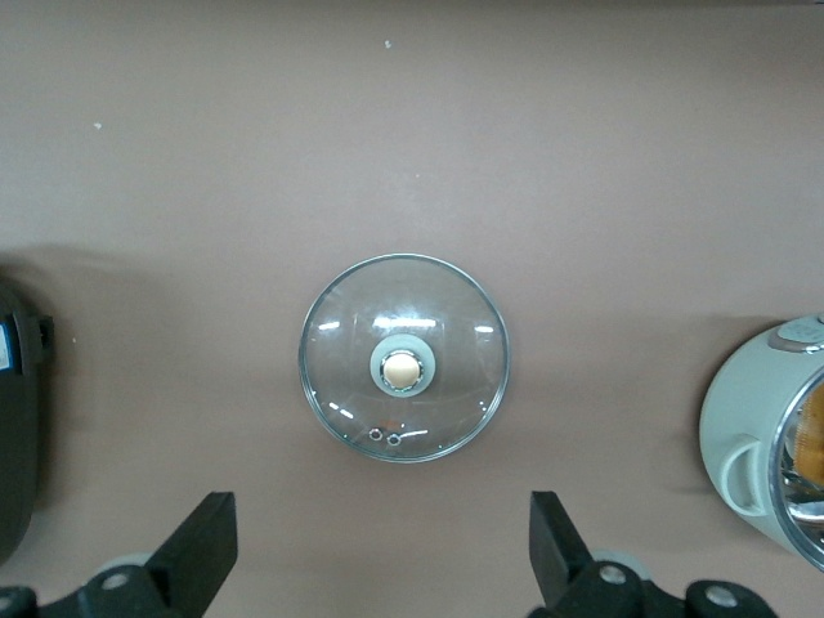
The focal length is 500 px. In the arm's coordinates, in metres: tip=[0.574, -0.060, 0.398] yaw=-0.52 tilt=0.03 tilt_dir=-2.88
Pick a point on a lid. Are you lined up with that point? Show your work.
Lid: pixel (404, 344)
Spot straight below the gripper: (415, 330)
Gap right in the picture ≈ -0.011 m
Gap up in the picture ≈ -0.012 m
Picture right, in the arm's axes = (cos(yaw), sin(yaw)) = (cos(-0.52), sin(-0.52)) = (0.868, -0.497)
Picture up, in the arm's axes = (-sin(yaw), cos(yaw)) = (0.497, 0.868)
Move = gap right × picture right + gap up × picture up = -0.011 × (0.868, -0.497) + (-0.012) × (0.497, 0.868) = (-0.016, -0.005) m
Goal = tip + move = (0.574, -0.060) + (-0.016, -0.005) = (0.558, -0.065) m
Distance to move = √((-0.016)² + (-0.005)²) = 0.017 m
Lined up (within 0.02 m)? 0.017 < 0.02, so yes
